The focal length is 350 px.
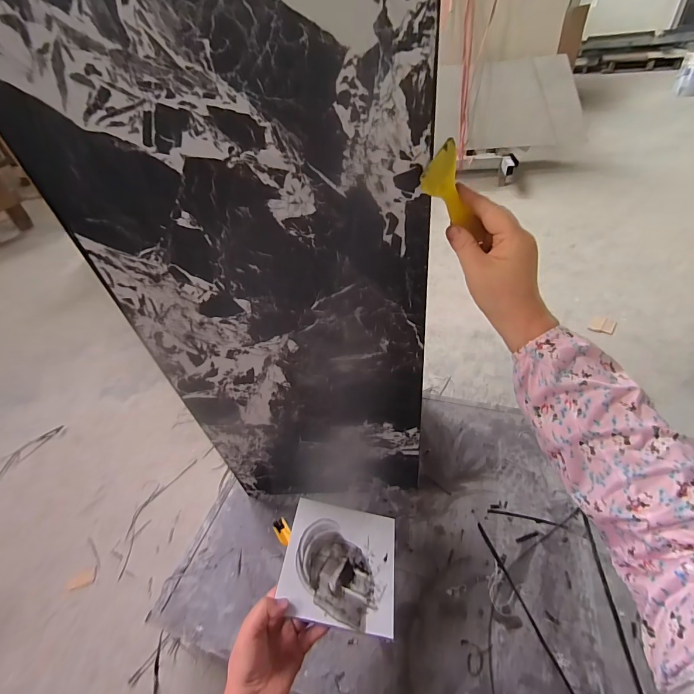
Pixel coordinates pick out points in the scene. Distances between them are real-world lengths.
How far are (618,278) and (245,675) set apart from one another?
1.640 m

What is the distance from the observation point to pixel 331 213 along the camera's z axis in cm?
33.7

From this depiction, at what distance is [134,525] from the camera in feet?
2.964

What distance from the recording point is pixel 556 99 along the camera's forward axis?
1.953 meters

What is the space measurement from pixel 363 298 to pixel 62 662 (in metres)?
0.982

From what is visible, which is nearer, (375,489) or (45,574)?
(375,489)

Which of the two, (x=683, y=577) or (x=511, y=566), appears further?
(x=511, y=566)

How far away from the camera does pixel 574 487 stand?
30.9 cm

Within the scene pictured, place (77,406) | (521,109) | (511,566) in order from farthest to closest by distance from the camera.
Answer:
(521,109), (77,406), (511,566)

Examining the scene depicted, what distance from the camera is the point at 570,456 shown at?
30.2cm

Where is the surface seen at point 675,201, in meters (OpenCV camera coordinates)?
(1.608, -0.712, 1.731)

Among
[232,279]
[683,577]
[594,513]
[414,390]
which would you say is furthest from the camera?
[414,390]

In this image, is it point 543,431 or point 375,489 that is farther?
point 375,489

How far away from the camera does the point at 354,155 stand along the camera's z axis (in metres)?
0.302

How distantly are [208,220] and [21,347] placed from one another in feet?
5.484

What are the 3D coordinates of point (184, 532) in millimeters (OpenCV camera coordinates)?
(-408, 465, 885)

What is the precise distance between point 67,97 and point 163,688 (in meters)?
0.939

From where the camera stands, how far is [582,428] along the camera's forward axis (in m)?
0.290

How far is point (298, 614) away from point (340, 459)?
0.832ft

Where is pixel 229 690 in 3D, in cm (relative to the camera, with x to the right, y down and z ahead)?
(-12.7, 36.9, 38.0)

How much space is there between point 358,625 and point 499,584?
29.4 centimetres

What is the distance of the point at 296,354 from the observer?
0.467 meters

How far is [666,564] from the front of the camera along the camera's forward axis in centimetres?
24.1
